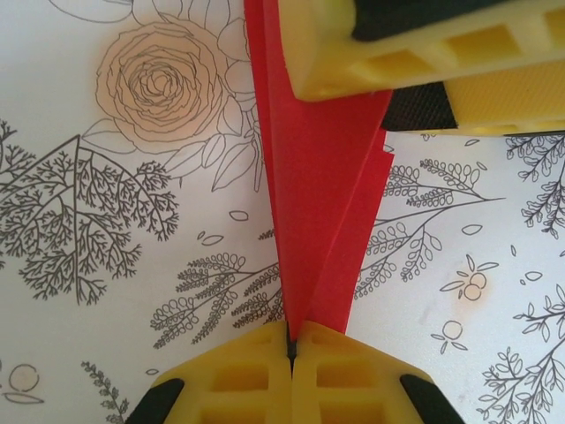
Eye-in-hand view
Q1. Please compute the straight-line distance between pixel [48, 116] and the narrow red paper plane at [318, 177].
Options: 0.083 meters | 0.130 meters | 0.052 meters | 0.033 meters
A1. 0.083 meters

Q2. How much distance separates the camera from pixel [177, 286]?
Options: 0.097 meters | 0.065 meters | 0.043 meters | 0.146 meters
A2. 0.097 meters

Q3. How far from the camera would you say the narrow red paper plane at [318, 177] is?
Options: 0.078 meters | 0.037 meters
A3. 0.078 meters

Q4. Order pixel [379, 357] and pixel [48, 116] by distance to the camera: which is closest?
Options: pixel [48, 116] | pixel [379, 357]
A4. pixel [379, 357]

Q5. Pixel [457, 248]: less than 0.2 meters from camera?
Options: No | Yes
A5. Yes

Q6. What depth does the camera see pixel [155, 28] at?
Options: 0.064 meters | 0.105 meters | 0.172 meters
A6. 0.105 meters

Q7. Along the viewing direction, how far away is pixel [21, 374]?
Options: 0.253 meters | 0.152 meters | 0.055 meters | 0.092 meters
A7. 0.092 meters

